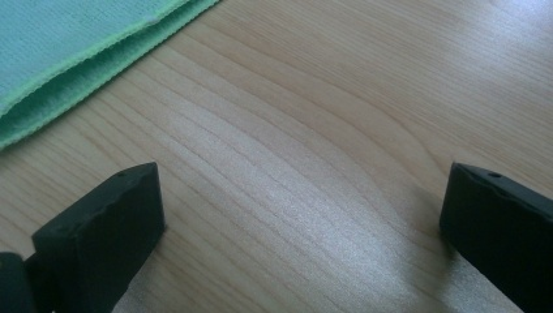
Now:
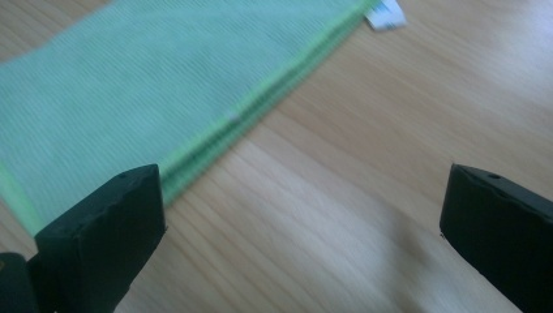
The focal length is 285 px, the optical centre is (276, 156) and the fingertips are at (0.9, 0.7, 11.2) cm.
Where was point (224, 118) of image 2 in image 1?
[142, 20]
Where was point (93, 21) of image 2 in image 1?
out of view
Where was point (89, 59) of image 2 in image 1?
out of view
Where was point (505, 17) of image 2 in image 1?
out of view
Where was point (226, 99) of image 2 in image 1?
[145, 6]
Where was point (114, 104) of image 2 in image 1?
[26, 12]
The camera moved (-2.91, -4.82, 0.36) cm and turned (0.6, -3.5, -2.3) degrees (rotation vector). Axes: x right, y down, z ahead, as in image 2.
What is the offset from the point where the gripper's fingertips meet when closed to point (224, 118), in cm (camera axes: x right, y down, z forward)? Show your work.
In image 1: (142, 20)
Lens distortion: small
With the camera's turn undone = (142, 20) rotated by (-0.6, 3.5, 2.3) degrees = (169, 22)
Parallax in y = 22 − 118 = -96 px
Pixels from centre = 22 − 156 = -134 px
Depth = (focal length × move down − pixels from centre × move ahead) ÷ parallax = (285 × (-4.82) − (-134) × 0.36) ÷ (-96) = (-1373.7 − (-48.24)) ÷ (-96) = -1325.46 ÷ (-96) = 13.8 cm
Right of the camera = (x − centre x) × depth ÷ focal length = (224 − 276) × 13.8 ÷ 285 = -2.5 cm
Down from the camera = (y − centre y) × depth ÷ focal length = (118 − 156) × 13.8 ÷ 285 = -1.8 cm
Offset = (right, down, depth) − fingertips = (-2.5, -1.8, 13.8) − (0.9, 0.7, 11.2) = (-3.4, -2.5, 2.6) cm
Between the fingers? no
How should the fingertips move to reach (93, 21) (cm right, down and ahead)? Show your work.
In image 1: out of view, so can't triangulate
Depth by eye ≈ 17.2 cm
Right of the camera ≈ -11.2 cm
Down from the camera ≈ -8.2 cm
Offset = (right, down, depth) − fingertips = (-11.2, -8.2, 17.2) − (0.9, 0.7, 11.2) = (-12.1, -8.9, 6.0) cm
Between the fingers? no
